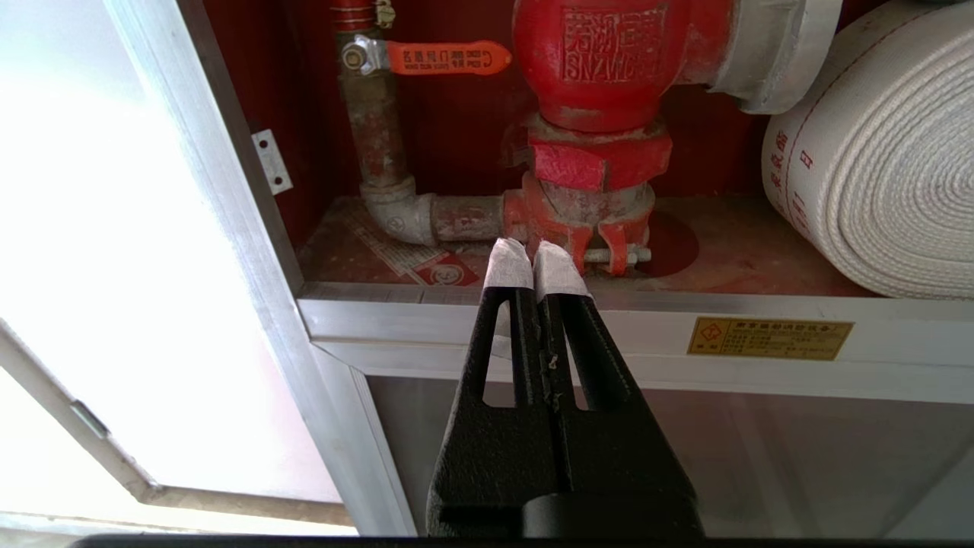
The small yellow label is how far from the white hose roll, in centimetres? Answer in JSON.
=> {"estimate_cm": 11.3}
The valve is how far from the orange lever, in centimetres? Answer in JSON.
=> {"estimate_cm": 8.5}
The valve and the small yellow label: which of them is farther from the lens? Answer in JSON.
=> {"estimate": "small yellow label"}
How long is the small yellow label in actual size, in centimetres? Answer in JSON.
=> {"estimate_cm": 9.3}
What's the range from the camera to the orange lever, in centimetres? Answer in JSON.
=> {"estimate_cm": 27.5}
